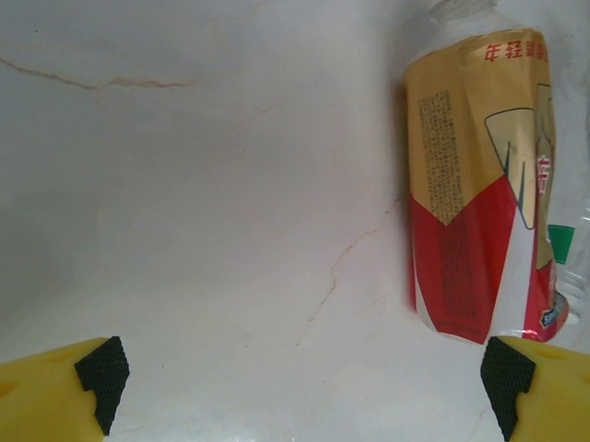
1. I'd like the distance from the camera to the spot at pixel (277, 266). (Unit: millimeters) Reply in plain English.
The estimated depth of the spot at pixel (277, 266) from the camera is 155 millimeters.
2. how far away is the spot at pixel (373, 200) from the camera in this shot
(Unit: millimeters) Reply in plain English.
From the lens, the spot at pixel (373, 200) is about 188 millimeters away.
3. The spot at pixel (272, 42) to the spot at pixel (373, 200), how far? (Unit: millimeters) Reply in plain English.
Going straight from the spot at pixel (272, 42) to the spot at pixel (373, 200) covers 89 millimeters.
4. I need to know which is nearer the camera, the spot at pixel (247, 205) or the spot at pixel (346, 17). Reply in plain English.
The nearer to the camera, of the spot at pixel (247, 205) and the spot at pixel (346, 17), is the spot at pixel (247, 205).
